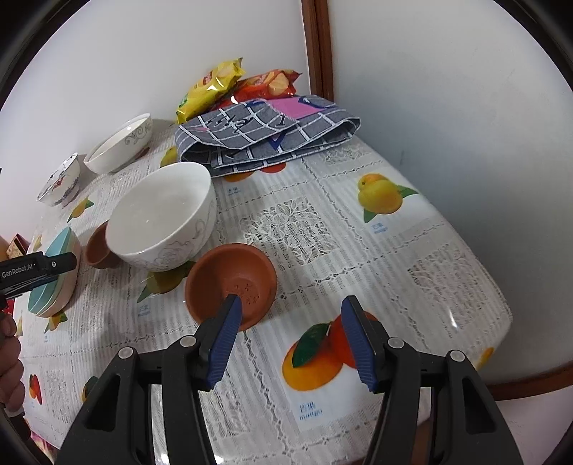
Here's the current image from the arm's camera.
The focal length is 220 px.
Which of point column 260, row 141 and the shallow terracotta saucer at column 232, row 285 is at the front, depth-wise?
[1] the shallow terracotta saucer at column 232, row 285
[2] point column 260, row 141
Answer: 1
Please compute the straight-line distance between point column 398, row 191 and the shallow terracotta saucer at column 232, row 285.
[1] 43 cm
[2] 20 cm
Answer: 2
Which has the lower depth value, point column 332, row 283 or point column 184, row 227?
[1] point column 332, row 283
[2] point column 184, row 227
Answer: 2
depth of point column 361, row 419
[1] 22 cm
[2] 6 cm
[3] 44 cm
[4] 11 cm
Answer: 4
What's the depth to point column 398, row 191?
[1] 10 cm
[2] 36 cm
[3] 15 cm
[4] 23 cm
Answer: 4
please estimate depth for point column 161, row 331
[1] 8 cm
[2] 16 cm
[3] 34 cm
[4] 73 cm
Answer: 2
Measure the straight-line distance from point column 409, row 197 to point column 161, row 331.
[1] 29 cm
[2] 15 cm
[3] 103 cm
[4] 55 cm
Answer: 1
